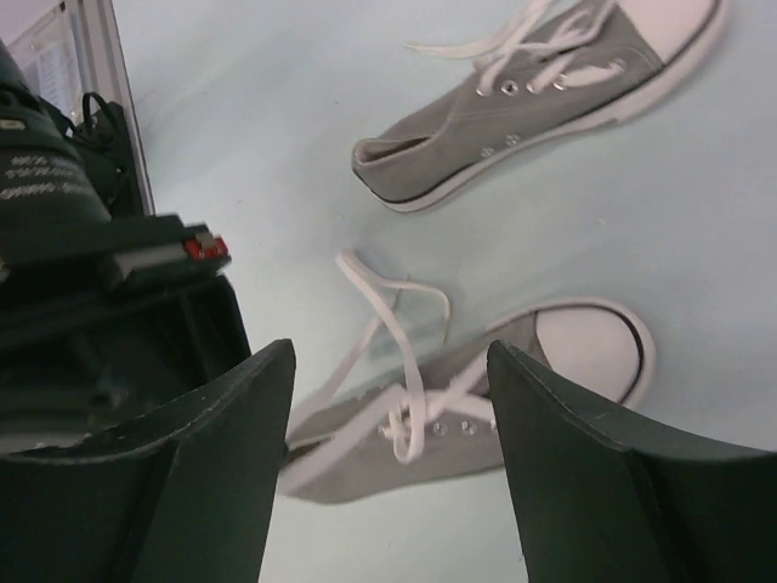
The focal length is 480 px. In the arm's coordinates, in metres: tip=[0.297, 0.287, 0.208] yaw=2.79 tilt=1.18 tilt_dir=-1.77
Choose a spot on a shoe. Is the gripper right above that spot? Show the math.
Shoe: pixel (589, 69)
Spot straight below the gripper: (471, 379)
Error right in the picture ≈ 0.081 m
Error up in the picture ≈ 0.182 m
Picture right, in the arm's axes = (cos(yaw), sin(yaw)) = (cos(2.79), sin(2.79)) = (-0.939, 0.344)
Picture up, in the arm's axes = (-sin(yaw), cos(yaw)) = (-0.344, -0.939)
Move = error right · picture right + error up · picture up = 0.081 · (-0.939, 0.344) + 0.182 · (-0.344, -0.939) = (-0.139, -0.143) m
New position = tip + move = (0.297, 0.287) + (-0.139, -0.143) = (0.158, 0.144) m
Length of the move = √((-0.139)² + (-0.143)²) = 0.199 m
Lined up (within 0.02 m)? 0.199 ≥ 0.02, so no
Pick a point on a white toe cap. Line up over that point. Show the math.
White toe cap: pixel (589, 345)
Spot straight below the gripper: (471, 379)
Error right in the picture ≈ 0.064 m
Error up in the picture ≈ 0.018 m
Picture right, in the arm's axes = (cos(yaw), sin(yaw)) = (cos(2.79), sin(2.79)) = (-0.939, 0.344)
Picture up, in the arm's axes = (-sin(yaw), cos(yaw)) = (-0.344, -0.939)
Move = error right · picture right + error up · picture up = 0.064 · (-0.939, 0.344) + 0.018 · (-0.344, -0.939) = (-0.066, 0.005) m
New position = tip + move = (0.297, 0.287) + (-0.066, 0.005) = (0.231, 0.292) m
Length of the move = √((-0.066)² + 0.005²) = 0.066 m
Lined up before moving (within 0.02 m)? 0.066 ≥ 0.02, so no
